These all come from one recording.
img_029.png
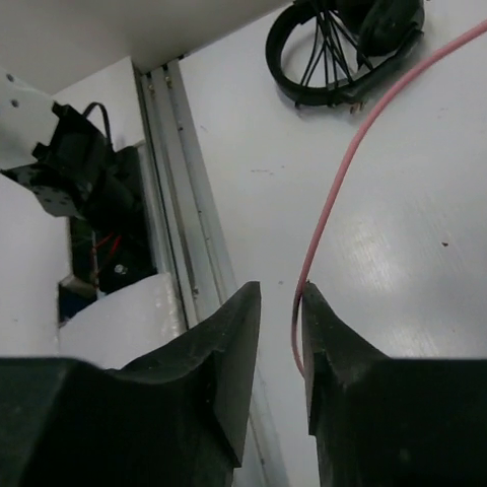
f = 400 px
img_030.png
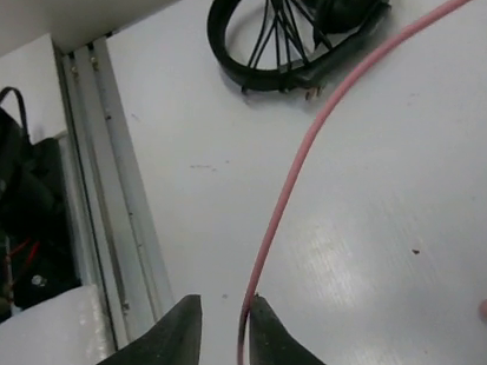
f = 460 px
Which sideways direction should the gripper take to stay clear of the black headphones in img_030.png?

left

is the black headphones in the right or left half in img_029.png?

right

